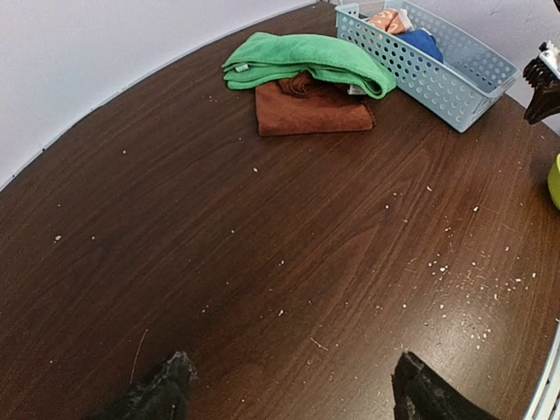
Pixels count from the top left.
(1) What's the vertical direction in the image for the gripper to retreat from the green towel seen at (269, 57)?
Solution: down
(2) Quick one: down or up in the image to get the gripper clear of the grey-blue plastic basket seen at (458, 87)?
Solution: down
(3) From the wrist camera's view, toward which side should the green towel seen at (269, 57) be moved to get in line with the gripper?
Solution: right
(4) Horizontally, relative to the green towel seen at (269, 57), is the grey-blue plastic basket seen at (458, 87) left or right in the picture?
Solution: right
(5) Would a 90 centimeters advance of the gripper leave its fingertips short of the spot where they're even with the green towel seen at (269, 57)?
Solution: no
